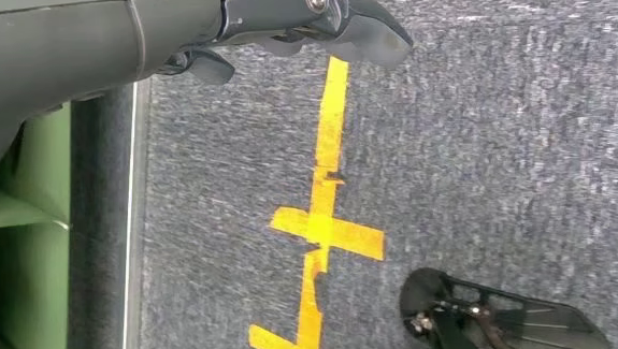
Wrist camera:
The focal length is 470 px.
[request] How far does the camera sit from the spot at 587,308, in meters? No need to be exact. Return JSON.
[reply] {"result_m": 0.57}
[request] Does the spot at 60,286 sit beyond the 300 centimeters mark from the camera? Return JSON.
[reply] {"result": false}
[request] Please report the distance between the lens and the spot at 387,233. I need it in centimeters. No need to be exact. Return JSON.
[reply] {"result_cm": 72}
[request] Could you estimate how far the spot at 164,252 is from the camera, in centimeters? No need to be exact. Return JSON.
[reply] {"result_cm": 108}
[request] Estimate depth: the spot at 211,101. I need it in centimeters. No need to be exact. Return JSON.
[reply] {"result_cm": 95}
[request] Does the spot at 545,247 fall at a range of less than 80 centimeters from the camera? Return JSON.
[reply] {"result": true}
